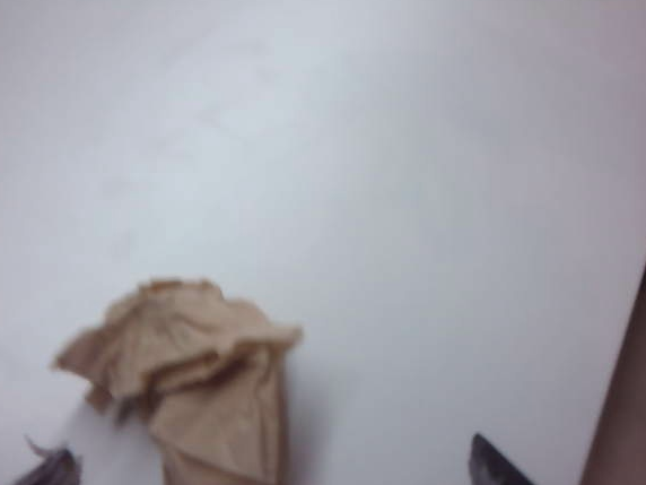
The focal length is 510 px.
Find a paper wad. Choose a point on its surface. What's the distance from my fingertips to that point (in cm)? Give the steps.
Where the fingertips would meet: pixel (270, 461), depth ≈ 9.5 cm
Paper wad: pixel (189, 355), depth ≈ 14.5 cm
Ahead = object depth - fingertip depth = 14.5 - 9.5 = 5.0 cm
Right of the fingertips ≈ -2.8 cm
Down from the fingertips ≈ -1.0 cm
Total distance = sqrt(ahead^2 + right^2 + down^2) = sqrt(5.0^2 + (-2.8)^2 + (-1.0)^2) = 5.8 cm
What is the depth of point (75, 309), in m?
0.179
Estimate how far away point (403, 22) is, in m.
0.279
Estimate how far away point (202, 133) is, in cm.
22.2
